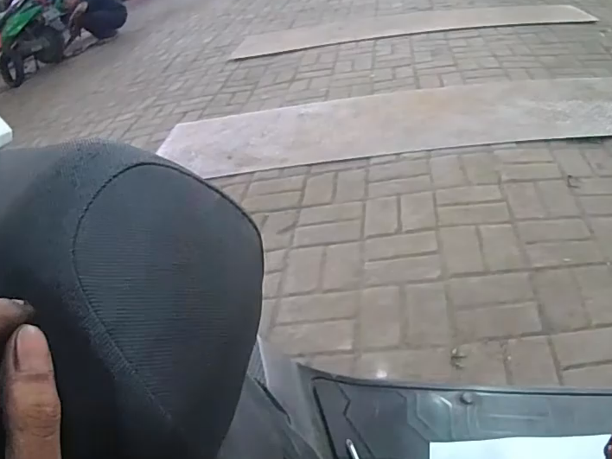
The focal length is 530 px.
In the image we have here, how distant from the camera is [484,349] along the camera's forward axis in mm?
1080

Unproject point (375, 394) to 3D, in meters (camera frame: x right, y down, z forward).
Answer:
(0.074, 0.180, 0.558)

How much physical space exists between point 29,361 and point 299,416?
0.41m

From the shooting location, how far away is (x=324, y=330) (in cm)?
123.4

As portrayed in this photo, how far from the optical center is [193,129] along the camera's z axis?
2.46 meters

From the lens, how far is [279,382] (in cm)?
56.9

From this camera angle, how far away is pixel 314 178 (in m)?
1.85

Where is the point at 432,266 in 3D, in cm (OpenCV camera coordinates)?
(32.4, 9.4, 133.9)

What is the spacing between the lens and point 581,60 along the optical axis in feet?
7.83

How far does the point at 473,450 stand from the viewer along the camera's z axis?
0.47m

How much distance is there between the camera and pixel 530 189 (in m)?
1.52

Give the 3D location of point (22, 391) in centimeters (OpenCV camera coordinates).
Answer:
(-9.8, 5.1, 15.6)

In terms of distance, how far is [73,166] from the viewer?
240 mm
